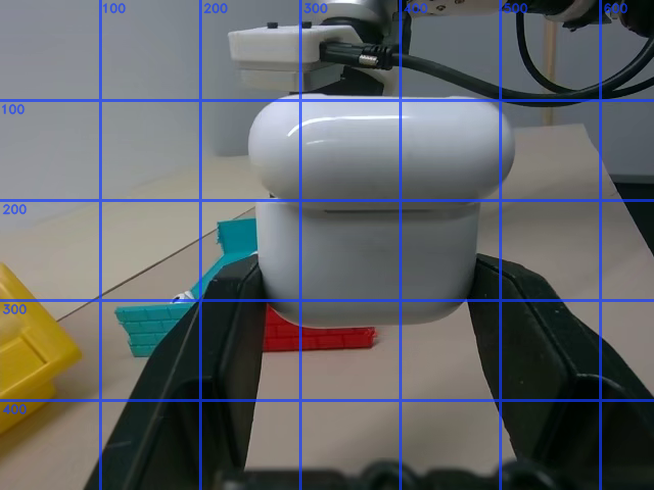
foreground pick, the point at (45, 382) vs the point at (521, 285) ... The point at (521, 285)
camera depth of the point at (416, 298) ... 86 mm
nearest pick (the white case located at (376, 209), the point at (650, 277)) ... The white case located at (376, 209)
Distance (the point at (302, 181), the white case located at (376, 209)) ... 16 mm
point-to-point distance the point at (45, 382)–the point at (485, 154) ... 213 mm
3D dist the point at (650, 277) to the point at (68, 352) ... 307 mm
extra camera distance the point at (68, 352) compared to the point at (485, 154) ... 121 mm
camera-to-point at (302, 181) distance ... 70 mm
